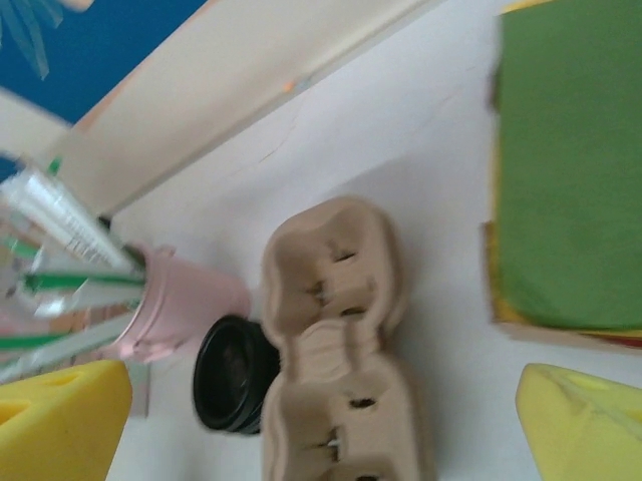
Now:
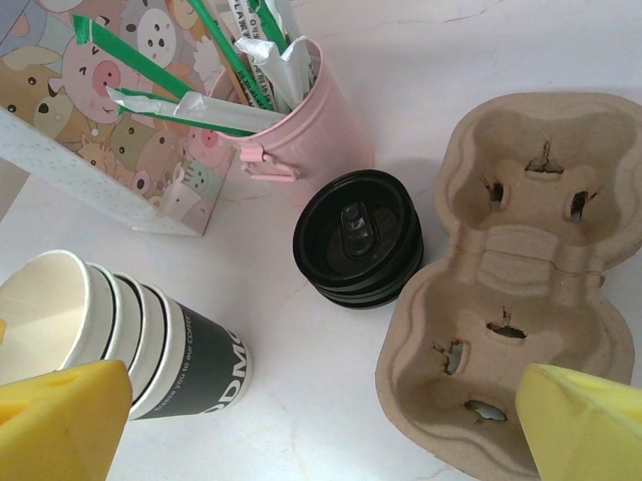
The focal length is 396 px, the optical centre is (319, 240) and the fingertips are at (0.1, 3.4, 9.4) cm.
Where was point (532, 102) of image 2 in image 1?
[300, 221]
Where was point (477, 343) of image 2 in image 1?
[349, 422]
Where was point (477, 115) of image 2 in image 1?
[271, 246]
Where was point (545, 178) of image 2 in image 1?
[347, 263]
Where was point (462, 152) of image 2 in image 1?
[271, 280]
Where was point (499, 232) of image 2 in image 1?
[309, 334]
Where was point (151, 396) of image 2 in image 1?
out of view
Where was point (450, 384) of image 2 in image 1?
[343, 469]
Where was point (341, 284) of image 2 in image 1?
[230, 422]
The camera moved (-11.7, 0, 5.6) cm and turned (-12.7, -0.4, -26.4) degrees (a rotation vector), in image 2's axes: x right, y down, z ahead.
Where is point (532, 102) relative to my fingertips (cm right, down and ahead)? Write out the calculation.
Same point in image 1: (300, 221)
Lens distortion: small
Without the rotation = (300, 221) rotated by (12.7, 0.4, 26.4) degrees = (333, 128)
Shift in x = 333 - 532 = -199 px
Pixels from centre = 333 - 319 = 14 px
Depth = (focal length * move right - pixels from centre * move ahead) / shift = (396 * (-11.7) - 14 * 5.6) / (-199) = (-4633.2 - 78.4) / (-199) = -4711.6 / (-199) = 23.7 cm
Right of the camera ~ 12.9 cm
Down from the camera ~ -8.4 cm
Offset = (right, down, depth) - fingertips = (12.9, -8.4, 23.7) - (0.1, 3.4, 9.4) = (12.8, -11.8, 14.3) cm
Would the fingertips close on that exact spot? no
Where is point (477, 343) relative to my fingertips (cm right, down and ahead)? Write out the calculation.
Same point in image 1: (349, 422)
Lens distortion: small
Without the rotation = (349, 422) rotated by (12.7, 0.4, 26.4) degrees = (290, 322)
Shift in x = 290 - 477 = -187 px
Pixels from centre = 290 - 319 = -29 px
Depth = (focal length * move right - pixels from centre * move ahead) / shift = (396 * (-11.7) - (-29) * 5.6) / (-187) = (-4633.2 - (-162.4)) / (-187) = -4470.8 / (-187) = 23.9 cm
Right of the camera ~ 9.7 cm
Down from the camera ~ 6.3 cm
Offset = (right, down, depth) - fingertips = (9.7, 6.3, 23.9) - (0.1, 3.4, 9.4) = (9.6, 2.9, 14.5) cm
Would the fingertips close on that exact spot? no
